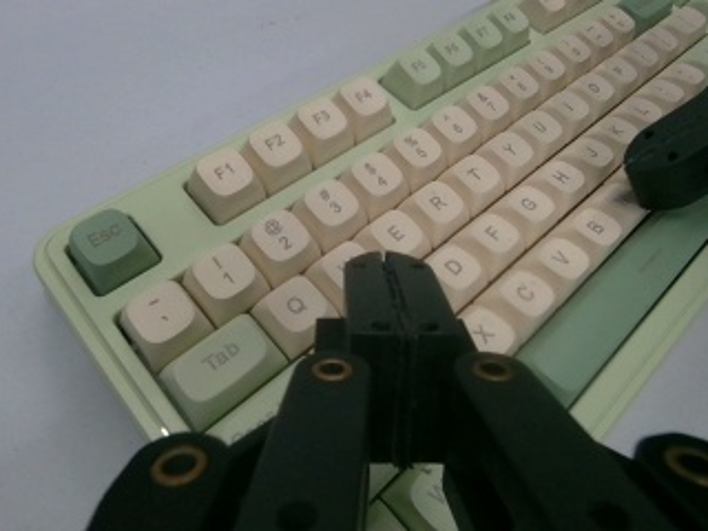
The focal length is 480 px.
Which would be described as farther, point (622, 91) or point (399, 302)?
point (622, 91)

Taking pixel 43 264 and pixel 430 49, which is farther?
pixel 430 49

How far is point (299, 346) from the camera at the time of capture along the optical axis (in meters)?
0.124

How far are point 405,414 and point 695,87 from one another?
20.7 cm

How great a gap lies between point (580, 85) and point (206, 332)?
171 mm

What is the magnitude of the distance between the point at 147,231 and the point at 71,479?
0.071m

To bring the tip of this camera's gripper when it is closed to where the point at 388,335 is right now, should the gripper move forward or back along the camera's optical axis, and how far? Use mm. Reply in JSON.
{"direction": "back", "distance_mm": 38}

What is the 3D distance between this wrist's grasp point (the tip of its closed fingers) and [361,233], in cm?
3.5

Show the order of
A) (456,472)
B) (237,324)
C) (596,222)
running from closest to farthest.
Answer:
(456,472) → (237,324) → (596,222)

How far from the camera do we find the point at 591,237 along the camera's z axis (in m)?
0.151

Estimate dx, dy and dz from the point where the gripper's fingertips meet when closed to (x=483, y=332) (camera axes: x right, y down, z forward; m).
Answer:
(0.030, 0.010, 0.016)

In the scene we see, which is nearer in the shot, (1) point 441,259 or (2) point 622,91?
(1) point 441,259

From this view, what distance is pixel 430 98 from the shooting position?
0.181 meters

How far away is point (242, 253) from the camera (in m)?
0.129

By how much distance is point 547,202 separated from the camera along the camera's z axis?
0.157 m

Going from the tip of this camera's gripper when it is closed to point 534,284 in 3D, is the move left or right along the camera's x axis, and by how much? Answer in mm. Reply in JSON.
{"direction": "right", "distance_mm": 47}

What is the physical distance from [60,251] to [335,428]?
10.8 centimetres

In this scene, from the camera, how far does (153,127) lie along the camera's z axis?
20.1 cm

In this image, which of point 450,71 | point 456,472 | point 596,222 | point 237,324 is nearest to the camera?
point 456,472

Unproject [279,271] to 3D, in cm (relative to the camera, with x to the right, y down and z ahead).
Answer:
(-2.1, 0.2, 13.2)

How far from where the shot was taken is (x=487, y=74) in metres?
0.195

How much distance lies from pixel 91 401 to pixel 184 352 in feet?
0.144

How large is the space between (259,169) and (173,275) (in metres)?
0.042

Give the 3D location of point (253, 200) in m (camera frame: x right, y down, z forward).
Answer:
(-0.031, -0.020, 0.145)

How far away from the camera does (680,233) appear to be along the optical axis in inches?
6.22

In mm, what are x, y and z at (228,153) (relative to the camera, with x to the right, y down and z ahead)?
(-38, -34, 143)

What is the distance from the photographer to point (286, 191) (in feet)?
0.494
